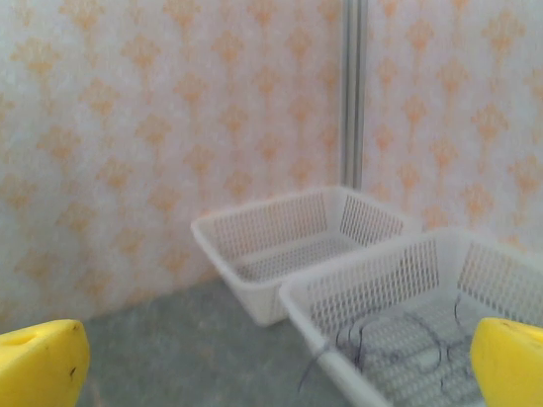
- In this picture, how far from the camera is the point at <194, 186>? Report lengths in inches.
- Roughly 27.7 inches.
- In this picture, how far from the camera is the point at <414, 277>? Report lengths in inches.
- Roughly 24.2 inches.
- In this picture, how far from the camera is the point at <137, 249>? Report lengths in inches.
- Roughly 27.3 inches.
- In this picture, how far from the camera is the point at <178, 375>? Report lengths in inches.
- Roughly 20.4 inches.
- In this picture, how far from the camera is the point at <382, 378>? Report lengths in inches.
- Roughly 19.2 inches.
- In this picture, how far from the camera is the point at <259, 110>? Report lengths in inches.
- Roughly 28.2 inches.
